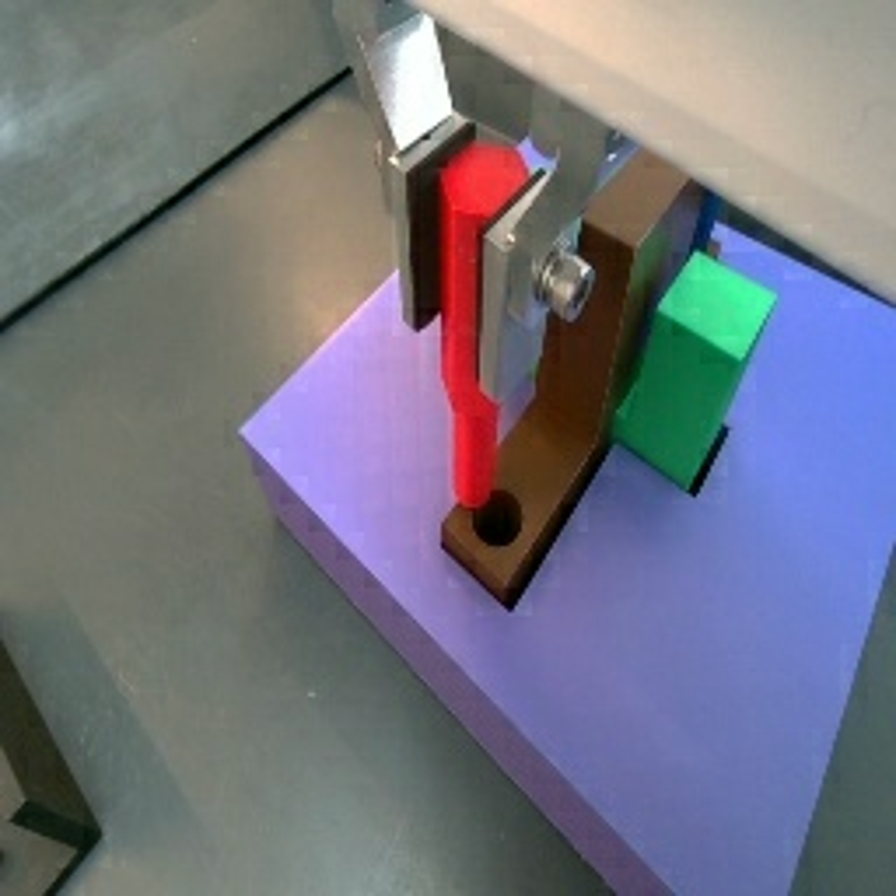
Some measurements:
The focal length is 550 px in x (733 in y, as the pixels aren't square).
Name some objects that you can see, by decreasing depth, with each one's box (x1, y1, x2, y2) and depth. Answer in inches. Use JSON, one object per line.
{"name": "green block", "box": [612, 252, 777, 490], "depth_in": 7.1}
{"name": "purple board", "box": [242, 231, 896, 896], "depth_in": 7.1}
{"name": "brown bracket", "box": [441, 150, 704, 609], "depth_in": 6.4}

